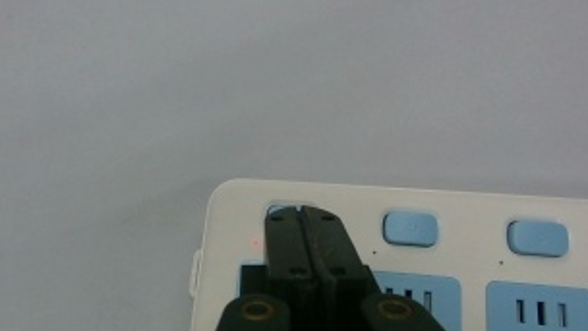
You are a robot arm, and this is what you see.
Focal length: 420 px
Operator: What is the true 3D distance from the power strip at 540,275 to the blue button at 409,227, in cm?
Robot: I'd say 4.5cm.
Operator: How far should the jaws open to grab the blue button at 409,227, in cm?
Robot: My estimate is 1.2cm.
Operator: What's the end-to-end length of the blue button at 409,227, in cm?
Robot: That's around 1.8cm.
Operator: How far is the blue button at 409,227 from where the picture was taken, in cm?
Robot: 14.6cm, roughly.
Operator: How far back from the lens is the power strip, in cm?
Robot: Around 13.9cm.
